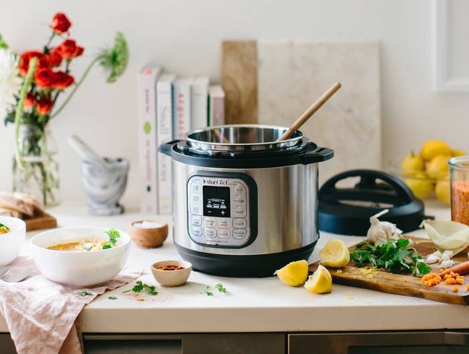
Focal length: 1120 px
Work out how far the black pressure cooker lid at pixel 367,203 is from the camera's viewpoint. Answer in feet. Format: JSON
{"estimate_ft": 8.2}
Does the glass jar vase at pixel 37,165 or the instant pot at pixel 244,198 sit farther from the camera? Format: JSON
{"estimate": "glass jar vase"}
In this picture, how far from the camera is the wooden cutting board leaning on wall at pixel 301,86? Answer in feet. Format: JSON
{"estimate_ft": 8.6}
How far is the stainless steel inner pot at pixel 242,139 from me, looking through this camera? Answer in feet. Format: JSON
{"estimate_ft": 7.3}
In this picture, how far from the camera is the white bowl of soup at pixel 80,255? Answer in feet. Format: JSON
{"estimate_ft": 6.4}
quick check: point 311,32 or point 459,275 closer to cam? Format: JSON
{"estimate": "point 459,275"}
